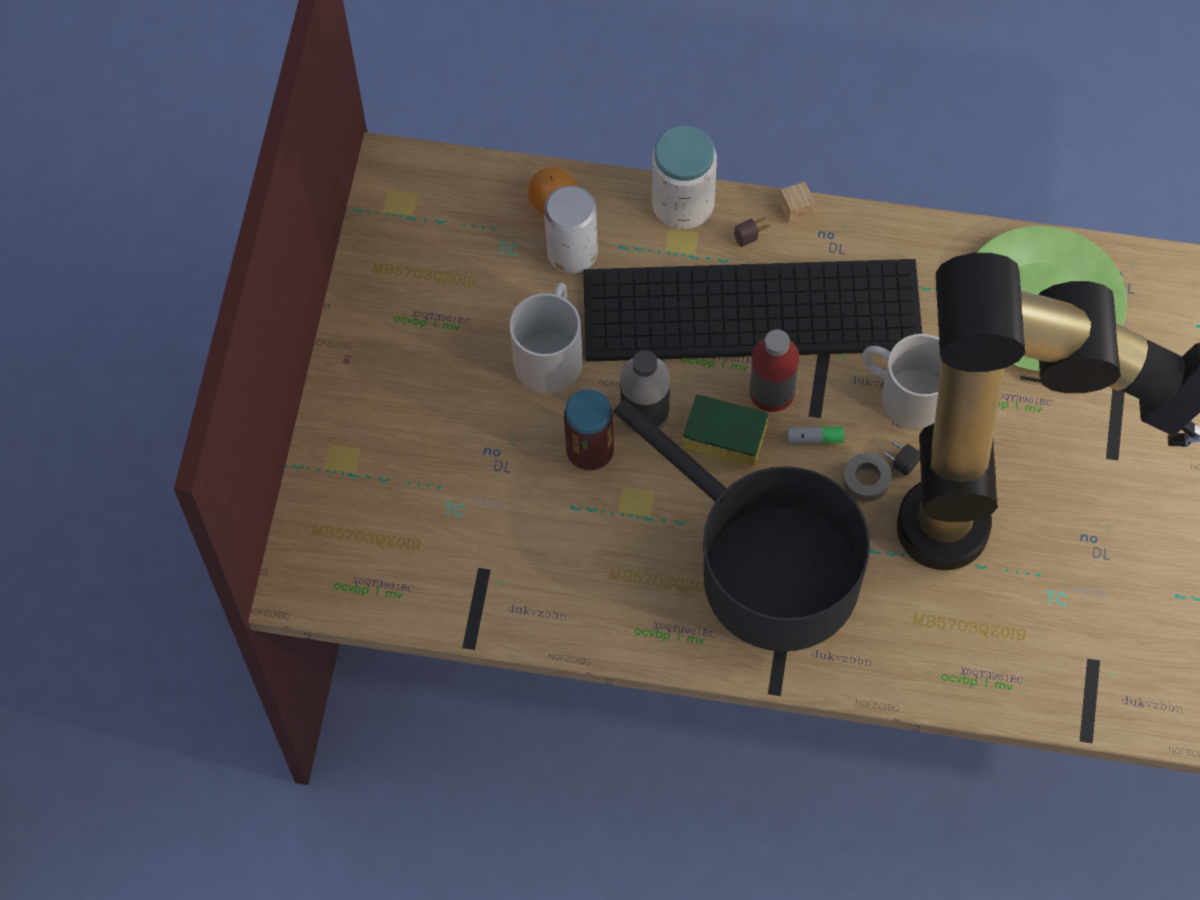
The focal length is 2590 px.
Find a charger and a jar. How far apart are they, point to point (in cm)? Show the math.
Charger: pixel (904, 458), depth ≈ 324.0 cm
Jar: pixel (683, 177), depth ≈ 329.0 cm
Gap across the image ≈ 45.1 cm
Depth gap = 329.0 - 324.0 = 5.0 cm
Distance = √(gap across the image² + depth gap²) = √(45.1² + 5.0²) = 45.4 cm
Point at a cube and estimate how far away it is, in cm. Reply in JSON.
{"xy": [797, 202], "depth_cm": 338.5}
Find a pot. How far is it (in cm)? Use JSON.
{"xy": [774, 548], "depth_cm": 321.5}
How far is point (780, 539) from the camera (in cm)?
322.0
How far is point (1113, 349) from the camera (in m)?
2.817
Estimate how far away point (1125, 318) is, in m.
3.345
